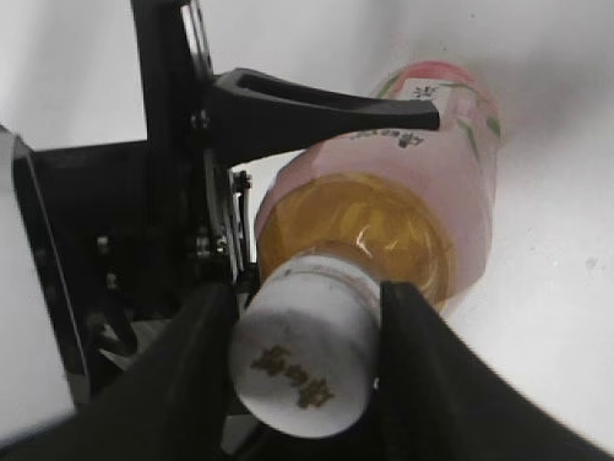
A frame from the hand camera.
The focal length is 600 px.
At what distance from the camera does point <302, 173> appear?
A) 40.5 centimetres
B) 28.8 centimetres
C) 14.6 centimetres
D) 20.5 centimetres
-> C
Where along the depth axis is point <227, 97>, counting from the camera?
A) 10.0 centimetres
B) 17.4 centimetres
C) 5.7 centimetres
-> B
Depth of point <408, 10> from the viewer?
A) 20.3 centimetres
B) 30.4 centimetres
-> B
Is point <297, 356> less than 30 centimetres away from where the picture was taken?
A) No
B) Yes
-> B
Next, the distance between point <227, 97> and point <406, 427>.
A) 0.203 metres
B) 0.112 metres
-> B
